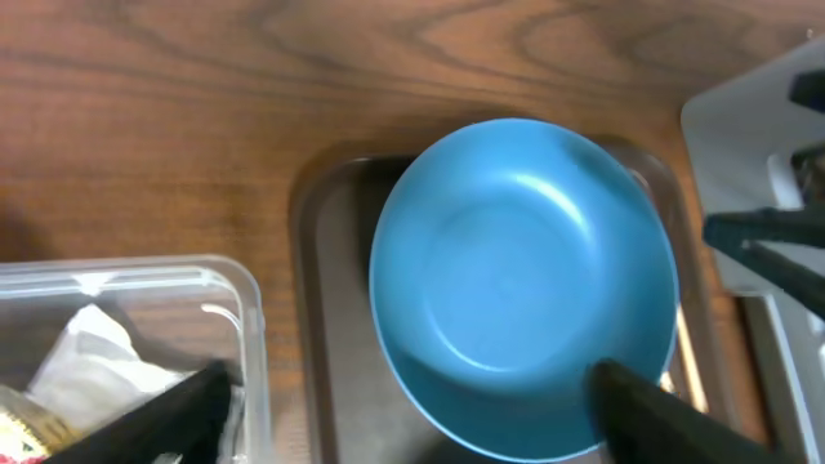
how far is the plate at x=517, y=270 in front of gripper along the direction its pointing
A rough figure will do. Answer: 7 inches
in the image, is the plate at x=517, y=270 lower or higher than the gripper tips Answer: higher
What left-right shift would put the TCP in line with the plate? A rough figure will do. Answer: right: 3 inches
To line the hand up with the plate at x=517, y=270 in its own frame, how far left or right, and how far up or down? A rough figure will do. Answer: right: 3 inches; down: 3 inches
